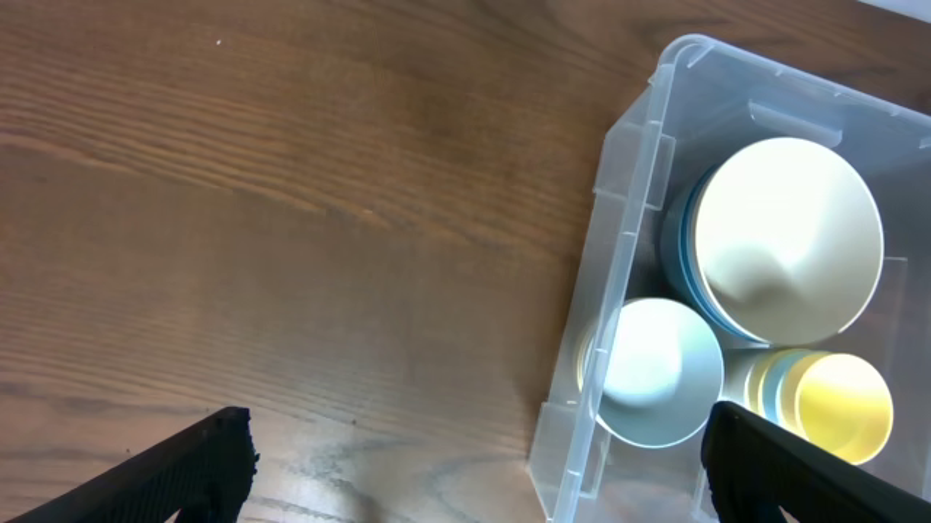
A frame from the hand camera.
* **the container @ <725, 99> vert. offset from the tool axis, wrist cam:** up 2.3 cm
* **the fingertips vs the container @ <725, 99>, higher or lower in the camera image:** lower
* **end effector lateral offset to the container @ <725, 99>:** right 21.4 cm
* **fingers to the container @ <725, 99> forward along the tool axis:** 33.8 cm
